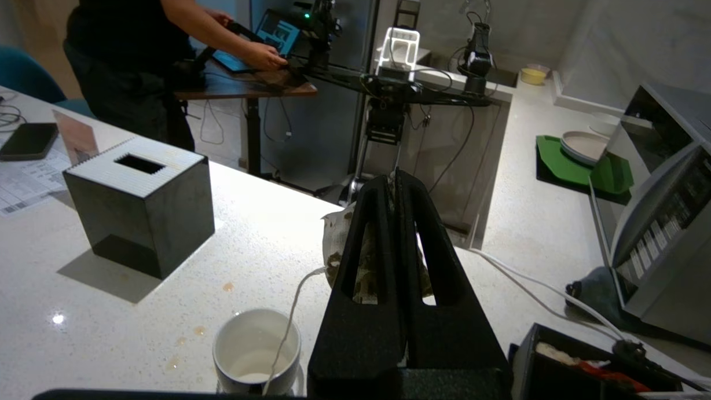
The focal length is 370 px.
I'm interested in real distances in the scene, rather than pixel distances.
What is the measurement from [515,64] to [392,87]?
1086mm

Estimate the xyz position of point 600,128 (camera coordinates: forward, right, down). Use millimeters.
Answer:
(1302, 876, -255)

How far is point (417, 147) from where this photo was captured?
1762mm

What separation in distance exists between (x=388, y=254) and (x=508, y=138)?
1.184m

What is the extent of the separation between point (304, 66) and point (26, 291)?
1.190m

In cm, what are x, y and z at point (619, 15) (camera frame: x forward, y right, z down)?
(139.8, 101.6, -71.3)

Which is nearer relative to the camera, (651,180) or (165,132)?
(651,180)

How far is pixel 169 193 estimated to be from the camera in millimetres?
525

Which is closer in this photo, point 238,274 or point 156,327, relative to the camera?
point 156,327

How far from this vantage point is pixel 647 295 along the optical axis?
1.797 ft

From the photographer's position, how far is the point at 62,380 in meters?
0.432

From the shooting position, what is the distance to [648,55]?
1.439 m

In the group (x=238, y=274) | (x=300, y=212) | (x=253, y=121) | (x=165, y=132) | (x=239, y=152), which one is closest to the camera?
(x=238, y=274)

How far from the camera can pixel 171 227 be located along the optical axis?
21.59 inches

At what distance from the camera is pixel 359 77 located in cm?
148.7

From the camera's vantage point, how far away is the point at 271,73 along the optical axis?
4.908ft

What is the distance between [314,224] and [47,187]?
522 millimetres
